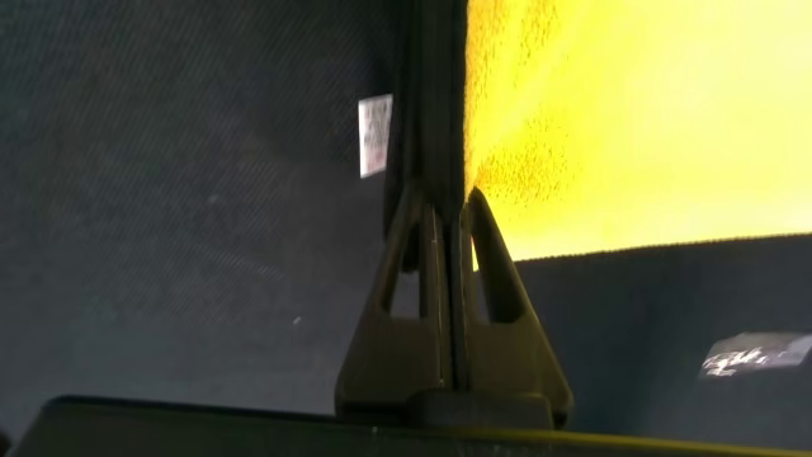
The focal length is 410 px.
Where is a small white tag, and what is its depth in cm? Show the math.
Position in the image: (374, 135)
Endpoints: (375, 97), (375, 173)
Apparent span = 173 − 97 = 76 px
Real span ≈ 2.8 cm
Distance from the camera = focal length × real span / apparent span = 410 × 2.8 / 76 = 15.1 cm
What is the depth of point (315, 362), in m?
0.208
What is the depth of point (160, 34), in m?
0.127
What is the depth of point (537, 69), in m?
0.135
